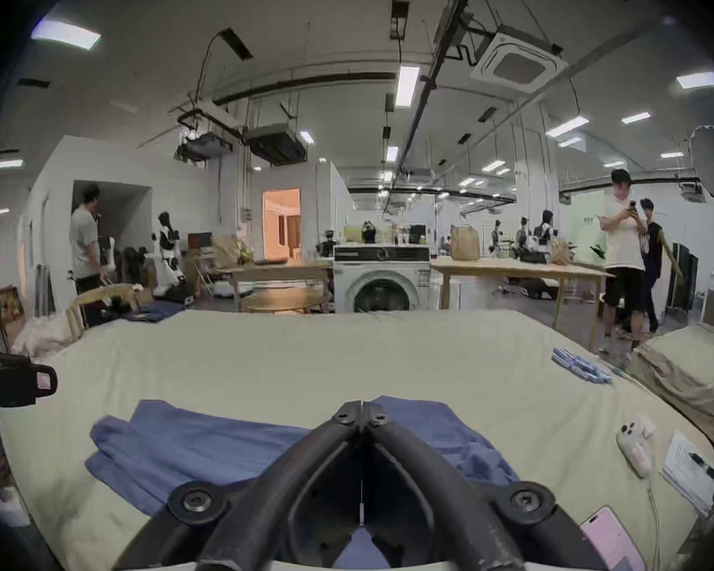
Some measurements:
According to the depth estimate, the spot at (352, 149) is 25.2 ft from the camera.
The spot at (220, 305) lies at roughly 10.8 ft from the camera.
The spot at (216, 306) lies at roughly 10.6 ft from the camera.
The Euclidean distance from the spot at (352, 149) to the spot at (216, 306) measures 23.3 ft.
